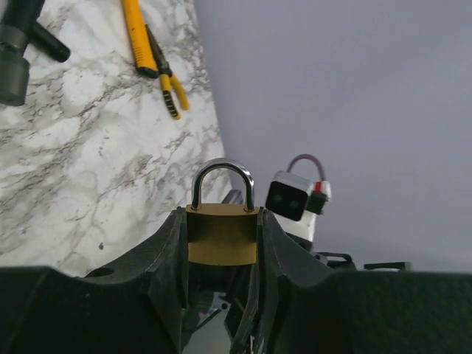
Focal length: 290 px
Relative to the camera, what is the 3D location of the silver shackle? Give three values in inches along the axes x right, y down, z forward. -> (-0.3, -0.3, 5.3)
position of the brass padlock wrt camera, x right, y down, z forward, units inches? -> (-0.3, 0.9, 5.5)
